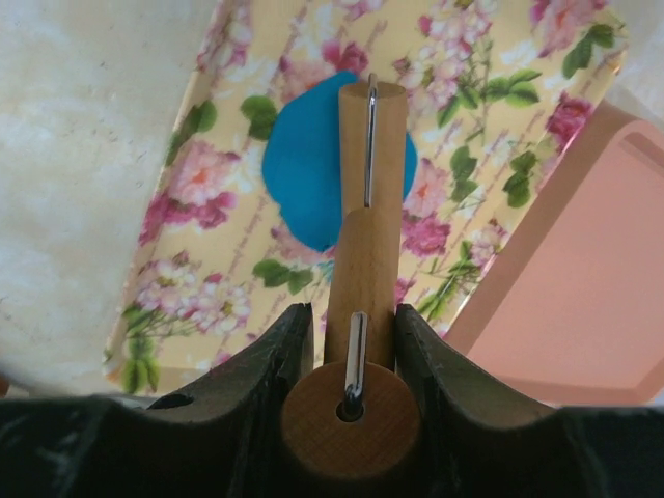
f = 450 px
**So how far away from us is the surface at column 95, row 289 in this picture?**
Around 23.9 cm.

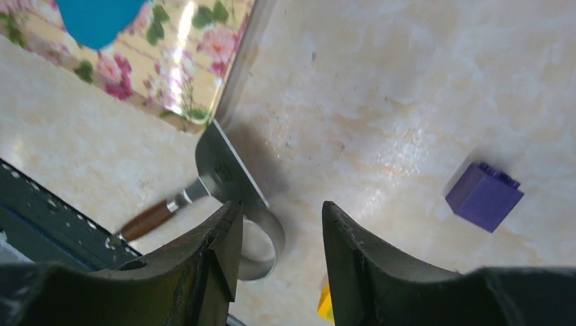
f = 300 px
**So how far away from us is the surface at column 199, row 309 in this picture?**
Around 7.6 cm.

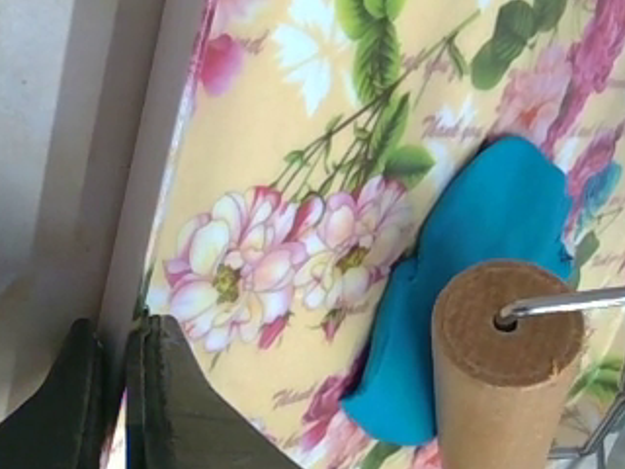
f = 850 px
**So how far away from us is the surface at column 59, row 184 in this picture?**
Around 12.8 cm.

